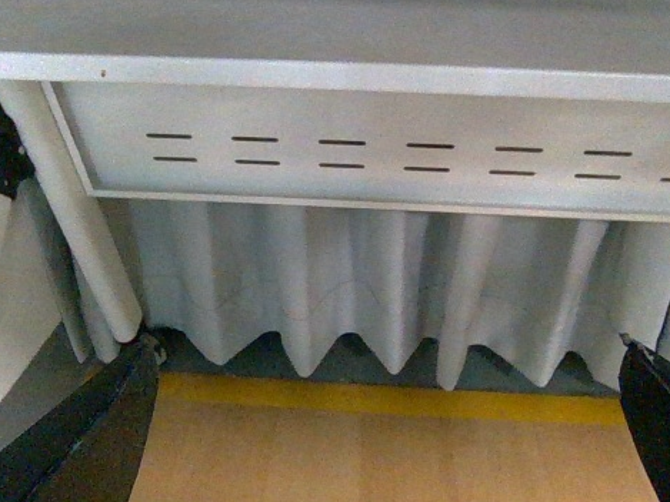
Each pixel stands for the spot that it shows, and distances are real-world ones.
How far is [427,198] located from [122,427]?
53.0cm

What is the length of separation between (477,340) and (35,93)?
2.089ft

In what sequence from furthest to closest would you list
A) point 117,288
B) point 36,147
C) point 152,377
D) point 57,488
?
point 117,288, point 36,147, point 152,377, point 57,488

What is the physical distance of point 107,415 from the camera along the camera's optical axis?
0.081 m

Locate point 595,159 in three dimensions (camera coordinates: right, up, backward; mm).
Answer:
(253, 90, -553)

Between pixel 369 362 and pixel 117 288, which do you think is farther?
pixel 369 362

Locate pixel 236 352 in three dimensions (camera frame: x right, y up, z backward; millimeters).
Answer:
(-144, -148, -835)

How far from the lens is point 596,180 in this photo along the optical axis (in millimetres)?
567

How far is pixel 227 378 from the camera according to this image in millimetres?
846

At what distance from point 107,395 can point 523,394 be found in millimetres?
832

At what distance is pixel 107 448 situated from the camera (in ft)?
0.268

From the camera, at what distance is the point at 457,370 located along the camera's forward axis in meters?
0.812

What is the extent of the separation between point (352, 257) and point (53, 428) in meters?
0.684

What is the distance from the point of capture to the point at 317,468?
0.734 meters

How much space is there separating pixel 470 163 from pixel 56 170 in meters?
0.408

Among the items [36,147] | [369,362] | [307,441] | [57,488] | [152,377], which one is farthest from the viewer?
[369,362]

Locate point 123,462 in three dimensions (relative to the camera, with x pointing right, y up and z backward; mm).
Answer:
(-32, -32, -87)

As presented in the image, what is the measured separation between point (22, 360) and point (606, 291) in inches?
27.12

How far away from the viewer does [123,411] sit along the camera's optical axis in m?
0.085

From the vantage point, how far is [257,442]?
29.98 inches

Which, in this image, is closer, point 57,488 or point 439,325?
point 57,488

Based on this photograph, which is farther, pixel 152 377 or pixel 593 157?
pixel 593 157

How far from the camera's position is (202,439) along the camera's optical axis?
76.1 cm
